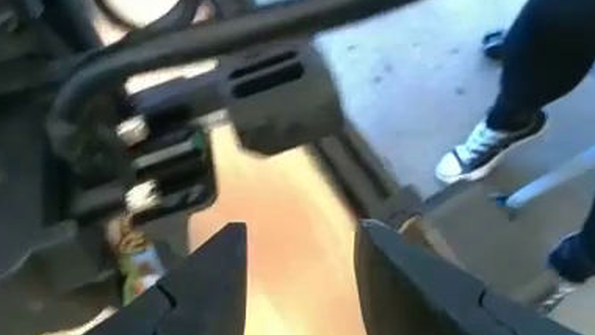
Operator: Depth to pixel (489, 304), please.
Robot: 0.071 metres
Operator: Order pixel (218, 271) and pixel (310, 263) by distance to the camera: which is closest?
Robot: Pixel (218, 271)
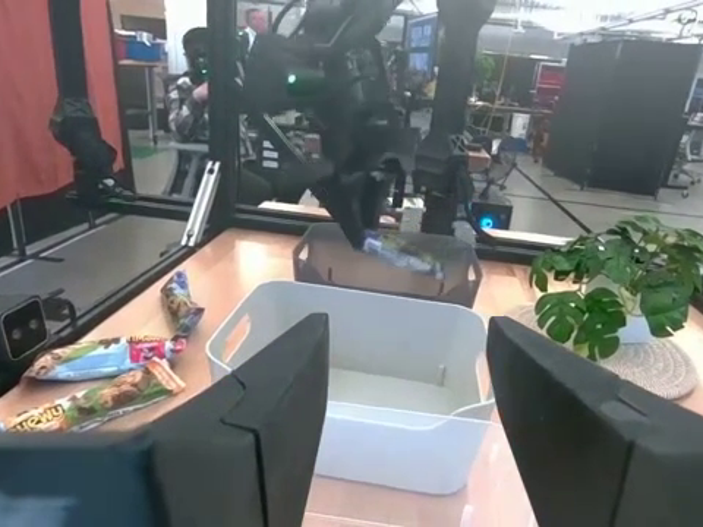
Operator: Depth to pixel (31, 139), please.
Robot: 2.249 metres
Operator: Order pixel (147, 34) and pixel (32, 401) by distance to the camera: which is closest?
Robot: Pixel (32, 401)
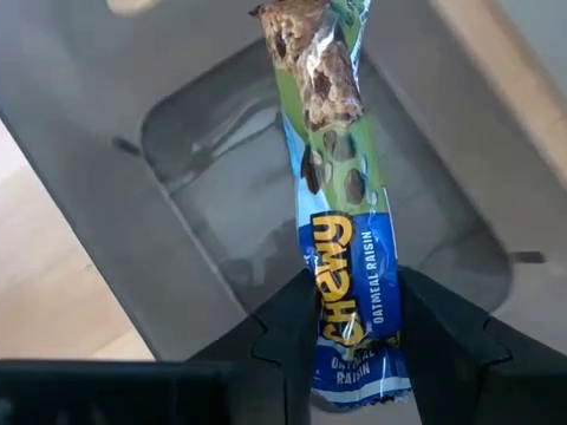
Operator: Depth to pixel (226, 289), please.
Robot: 0.186 metres
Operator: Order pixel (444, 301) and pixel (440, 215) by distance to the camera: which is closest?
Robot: Pixel (444, 301)
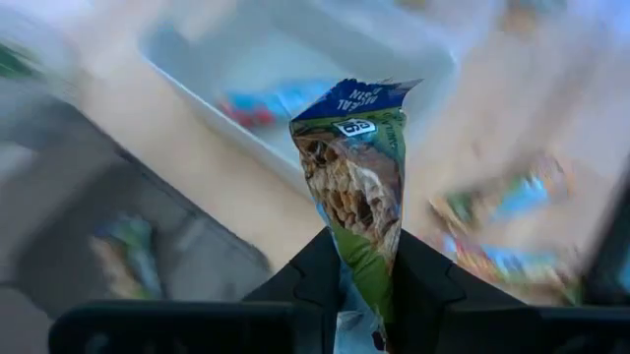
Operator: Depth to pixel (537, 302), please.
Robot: 0.262 metres
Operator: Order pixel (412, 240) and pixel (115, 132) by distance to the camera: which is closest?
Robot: Pixel (412, 240)
